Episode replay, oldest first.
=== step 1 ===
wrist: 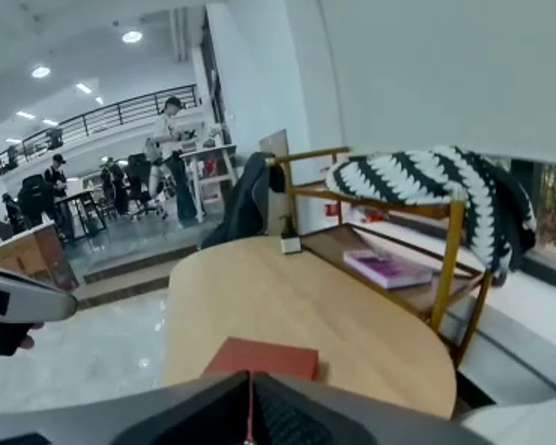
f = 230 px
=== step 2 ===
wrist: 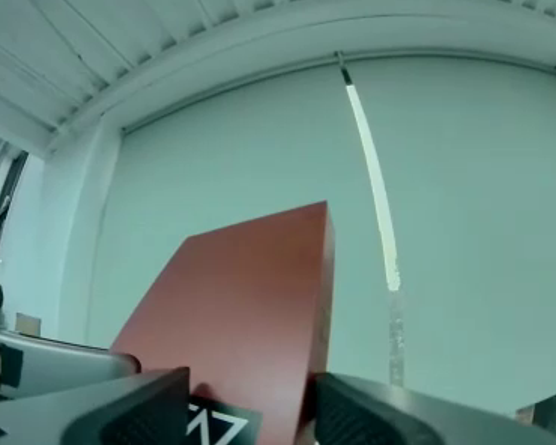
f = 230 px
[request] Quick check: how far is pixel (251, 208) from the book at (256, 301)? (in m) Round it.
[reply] 0.95 m
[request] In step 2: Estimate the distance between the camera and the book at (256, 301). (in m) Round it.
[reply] 0.11 m
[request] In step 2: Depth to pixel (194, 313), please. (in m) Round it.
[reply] 0.12 m
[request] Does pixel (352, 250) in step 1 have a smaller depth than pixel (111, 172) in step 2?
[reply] yep
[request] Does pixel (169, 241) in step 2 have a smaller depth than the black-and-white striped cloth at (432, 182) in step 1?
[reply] nope
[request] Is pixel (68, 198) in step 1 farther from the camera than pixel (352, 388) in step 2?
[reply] yep
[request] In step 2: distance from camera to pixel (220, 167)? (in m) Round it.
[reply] 1.20 m
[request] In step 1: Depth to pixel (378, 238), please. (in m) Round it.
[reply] 0.88 m
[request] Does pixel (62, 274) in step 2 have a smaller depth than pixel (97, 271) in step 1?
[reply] yep
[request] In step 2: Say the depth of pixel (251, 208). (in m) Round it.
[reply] 1.05 m
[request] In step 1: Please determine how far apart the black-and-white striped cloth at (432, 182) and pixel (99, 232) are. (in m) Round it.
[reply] 4.32 m
